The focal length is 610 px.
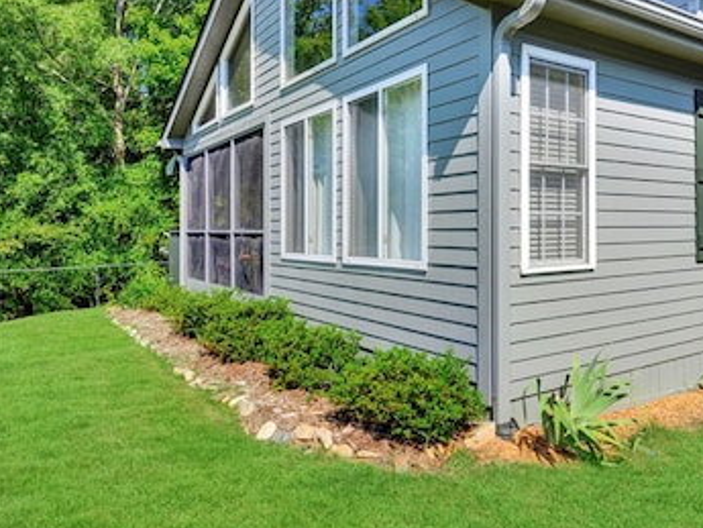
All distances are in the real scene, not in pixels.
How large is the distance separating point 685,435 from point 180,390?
451 centimetres

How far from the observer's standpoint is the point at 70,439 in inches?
192

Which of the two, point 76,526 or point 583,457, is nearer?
point 76,526

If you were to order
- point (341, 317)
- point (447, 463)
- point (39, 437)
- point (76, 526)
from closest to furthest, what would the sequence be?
point (76, 526) → point (447, 463) → point (39, 437) → point (341, 317)

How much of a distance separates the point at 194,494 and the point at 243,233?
5352 millimetres

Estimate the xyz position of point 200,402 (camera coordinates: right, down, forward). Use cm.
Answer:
(-138, 126, 575)

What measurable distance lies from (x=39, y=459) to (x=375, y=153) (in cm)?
369

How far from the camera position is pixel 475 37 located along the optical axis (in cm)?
434

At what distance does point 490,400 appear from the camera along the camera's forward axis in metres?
4.39

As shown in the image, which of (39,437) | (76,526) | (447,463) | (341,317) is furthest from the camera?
(341,317)

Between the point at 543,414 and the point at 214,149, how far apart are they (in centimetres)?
735

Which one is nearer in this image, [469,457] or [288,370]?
[469,457]

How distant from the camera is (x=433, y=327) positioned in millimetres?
4991

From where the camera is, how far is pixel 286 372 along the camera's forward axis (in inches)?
228

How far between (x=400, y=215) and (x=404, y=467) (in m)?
2.23

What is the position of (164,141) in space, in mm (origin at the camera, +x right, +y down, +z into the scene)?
(-3649, -2412, 11969)

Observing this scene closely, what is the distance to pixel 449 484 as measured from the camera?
3863mm

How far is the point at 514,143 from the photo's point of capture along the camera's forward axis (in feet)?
14.2

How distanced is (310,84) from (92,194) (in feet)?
32.5

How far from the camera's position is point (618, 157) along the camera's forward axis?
198 inches

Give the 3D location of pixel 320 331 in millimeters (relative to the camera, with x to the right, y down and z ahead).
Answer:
(-295, 658, 6147)

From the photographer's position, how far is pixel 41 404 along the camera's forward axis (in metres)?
5.80
